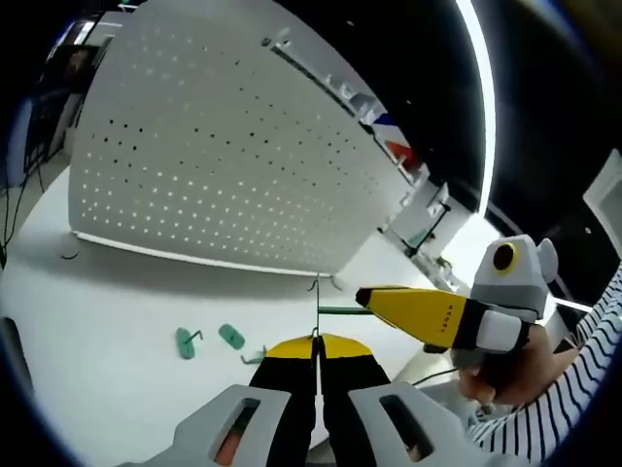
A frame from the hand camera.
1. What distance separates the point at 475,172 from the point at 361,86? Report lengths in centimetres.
Approximately 280.6 cm.
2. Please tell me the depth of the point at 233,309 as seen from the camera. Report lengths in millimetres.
329 mm or so.
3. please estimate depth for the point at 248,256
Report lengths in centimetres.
I'd estimate 41.9 cm.
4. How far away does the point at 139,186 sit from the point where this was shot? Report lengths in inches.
The camera is 8.4 in from the point at 139,186.
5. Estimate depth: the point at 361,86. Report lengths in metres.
2.651 m or so.
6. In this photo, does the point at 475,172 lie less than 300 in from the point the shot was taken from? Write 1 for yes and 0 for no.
1
